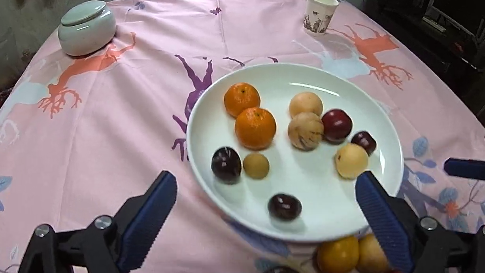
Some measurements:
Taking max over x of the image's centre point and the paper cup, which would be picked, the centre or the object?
The object
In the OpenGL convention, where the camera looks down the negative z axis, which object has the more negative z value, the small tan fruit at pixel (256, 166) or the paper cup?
The paper cup
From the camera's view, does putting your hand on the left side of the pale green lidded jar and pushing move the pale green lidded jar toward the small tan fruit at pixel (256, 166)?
Yes
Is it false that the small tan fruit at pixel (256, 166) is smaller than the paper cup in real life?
No
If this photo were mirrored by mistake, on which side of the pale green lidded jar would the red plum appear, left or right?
Left
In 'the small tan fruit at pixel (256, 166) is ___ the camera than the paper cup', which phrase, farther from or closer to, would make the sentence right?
Closer to
